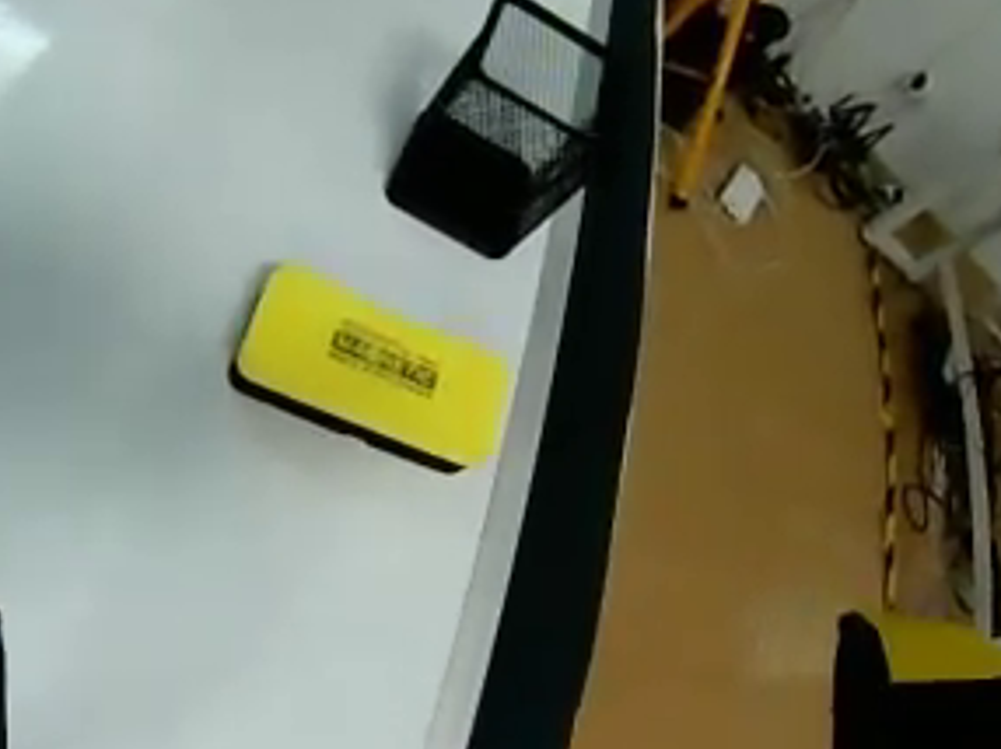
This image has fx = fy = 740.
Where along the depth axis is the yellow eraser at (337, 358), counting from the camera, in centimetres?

28.8 cm

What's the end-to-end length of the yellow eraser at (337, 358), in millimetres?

110 mm

